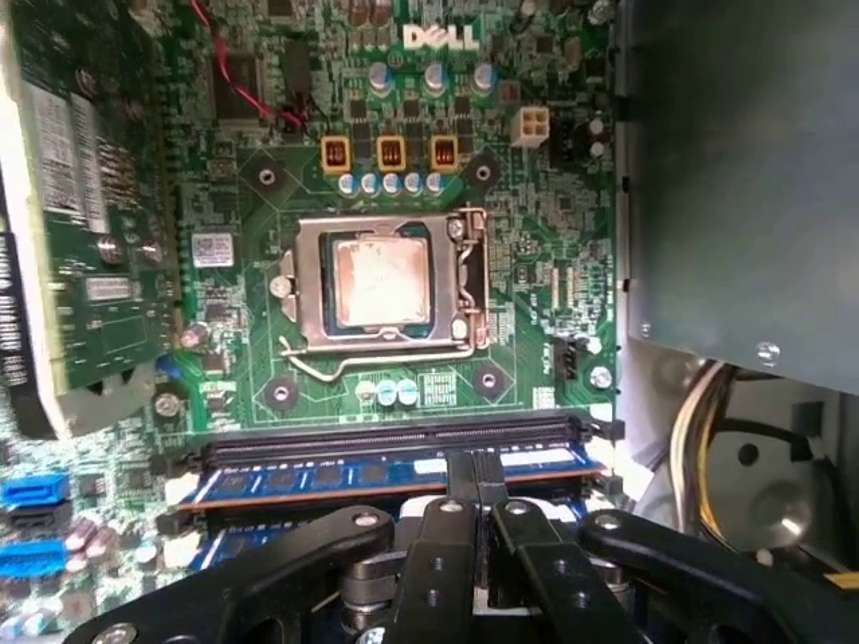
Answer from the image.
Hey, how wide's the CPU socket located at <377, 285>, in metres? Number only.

0.048

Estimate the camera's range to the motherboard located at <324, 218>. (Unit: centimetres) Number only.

18.1

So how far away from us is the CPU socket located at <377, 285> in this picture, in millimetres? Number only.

184

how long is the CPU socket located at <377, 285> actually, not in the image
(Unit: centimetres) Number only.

7.5

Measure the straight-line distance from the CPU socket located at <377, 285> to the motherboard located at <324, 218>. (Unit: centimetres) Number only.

2.9

